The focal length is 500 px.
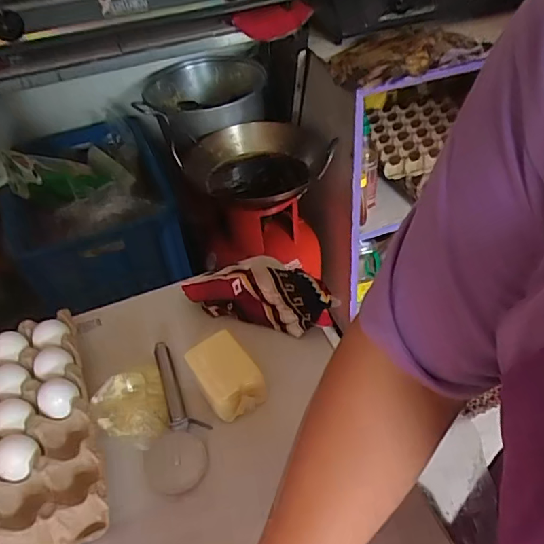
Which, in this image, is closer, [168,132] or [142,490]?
[142,490]

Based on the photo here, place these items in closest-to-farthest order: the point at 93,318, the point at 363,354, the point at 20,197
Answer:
1. the point at 363,354
2. the point at 93,318
3. the point at 20,197

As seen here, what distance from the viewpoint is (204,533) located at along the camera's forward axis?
18.84 inches

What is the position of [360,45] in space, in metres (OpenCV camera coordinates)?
(0.192, -0.486, 1.079)

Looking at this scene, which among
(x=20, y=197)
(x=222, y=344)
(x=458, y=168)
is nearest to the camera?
(x=458, y=168)

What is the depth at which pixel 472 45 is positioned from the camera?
1.085m

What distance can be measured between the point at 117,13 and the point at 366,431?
36.18 inches

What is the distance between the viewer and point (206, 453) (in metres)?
0.518

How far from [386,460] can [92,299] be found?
1.025 meters

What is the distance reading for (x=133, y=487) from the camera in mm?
493

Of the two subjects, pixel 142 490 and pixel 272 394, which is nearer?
pixel 142 490

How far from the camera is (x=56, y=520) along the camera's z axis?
449 mm

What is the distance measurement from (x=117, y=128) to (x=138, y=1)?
428 millimetres

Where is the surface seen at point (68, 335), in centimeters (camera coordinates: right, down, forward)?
(-24.0, 7.6, 60.2)

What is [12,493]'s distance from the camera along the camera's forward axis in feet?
1.574

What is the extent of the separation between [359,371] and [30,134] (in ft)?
4.643

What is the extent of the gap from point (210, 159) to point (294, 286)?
69.9cm

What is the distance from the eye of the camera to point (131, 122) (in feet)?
4.408

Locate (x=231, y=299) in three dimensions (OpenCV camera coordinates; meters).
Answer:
(-0.050, 0.035, 0.634)

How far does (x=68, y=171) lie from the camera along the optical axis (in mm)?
1291

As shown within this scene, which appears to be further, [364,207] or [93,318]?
[364,207]

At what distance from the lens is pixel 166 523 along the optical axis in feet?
1.573

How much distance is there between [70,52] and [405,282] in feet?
2.915
